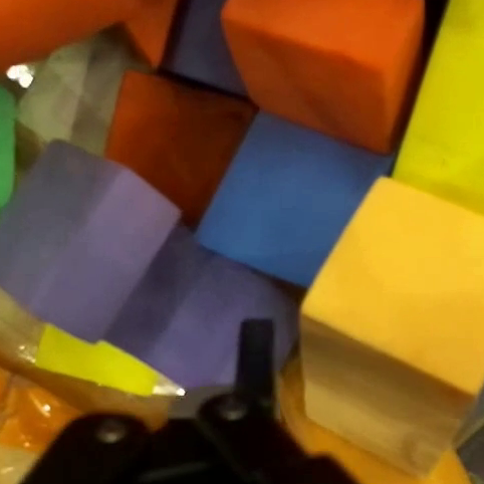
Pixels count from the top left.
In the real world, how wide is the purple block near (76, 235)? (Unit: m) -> About 0.035 m.
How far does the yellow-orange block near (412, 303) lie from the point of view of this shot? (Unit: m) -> About 0.136 m.
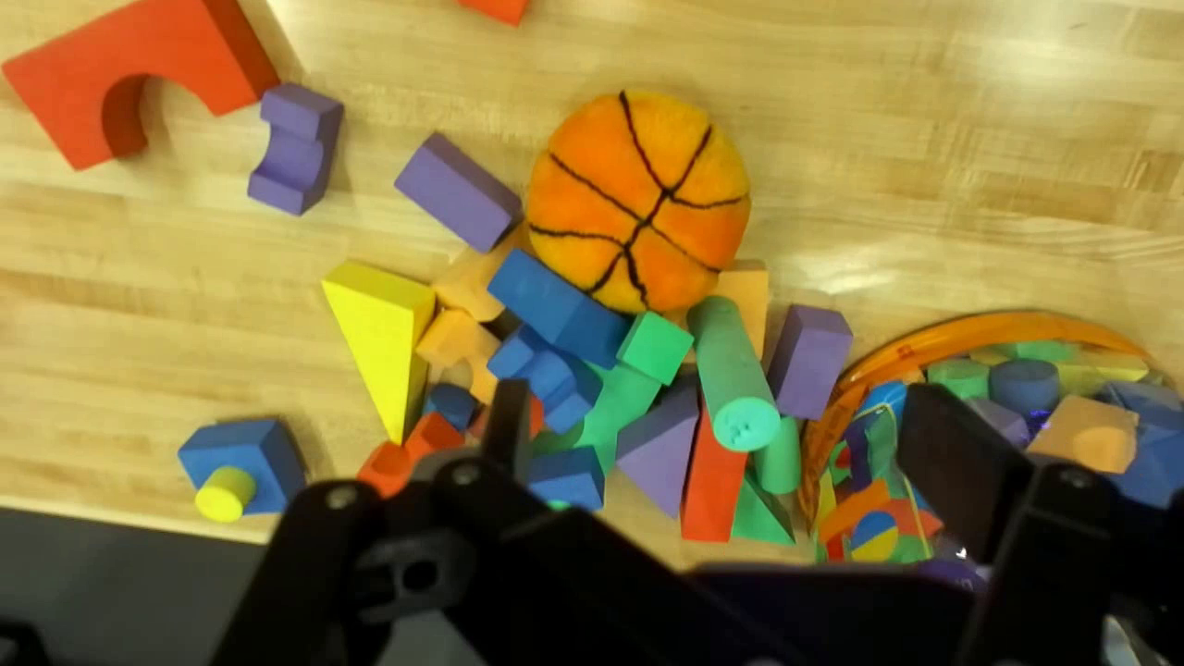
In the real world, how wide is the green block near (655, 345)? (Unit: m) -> About 0.040 m.
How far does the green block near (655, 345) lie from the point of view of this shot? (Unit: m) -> About 0.436 m.
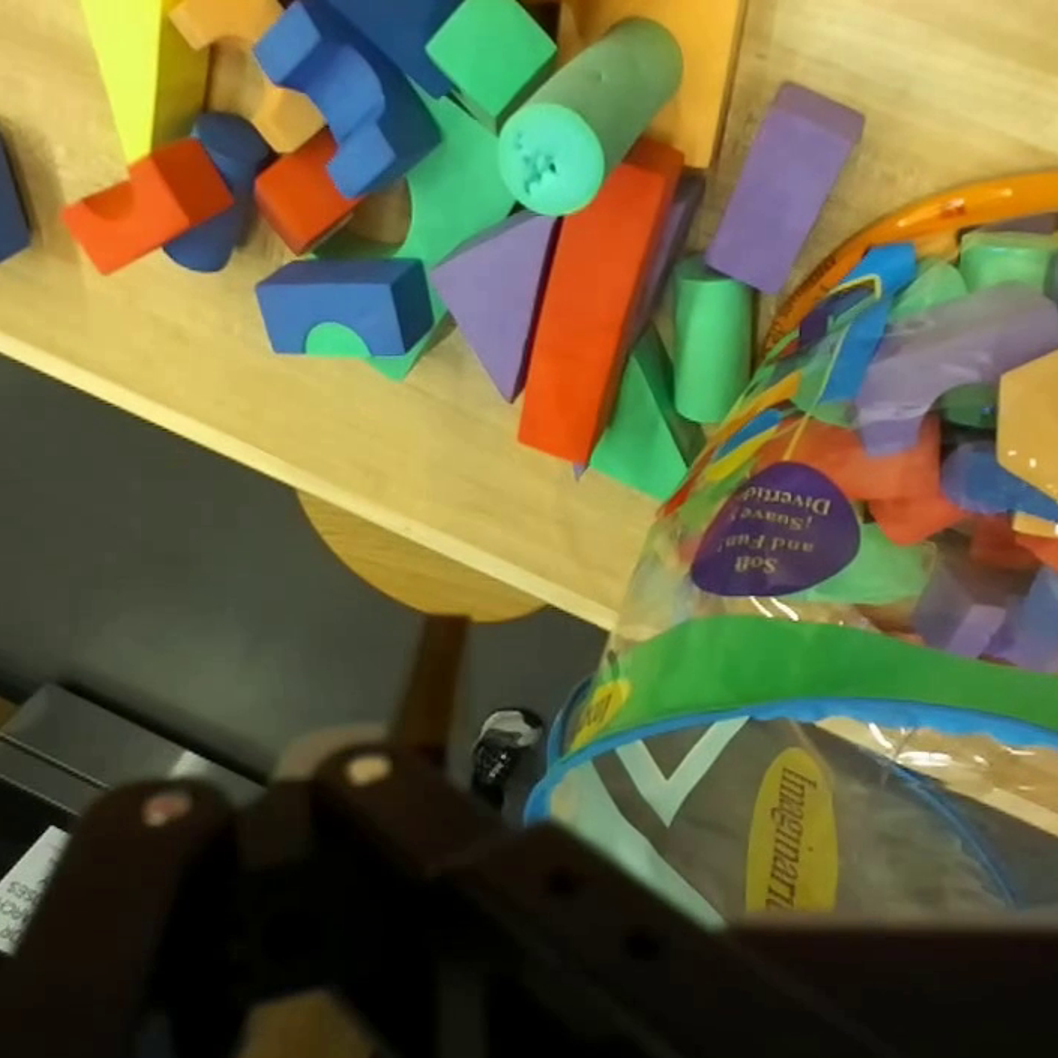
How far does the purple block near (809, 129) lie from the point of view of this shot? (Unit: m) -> About 0.453 m.
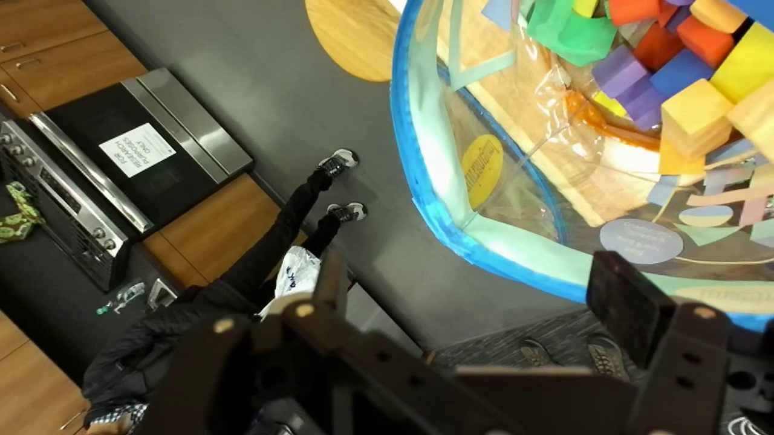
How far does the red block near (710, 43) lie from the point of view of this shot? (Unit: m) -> About 0.351 m.
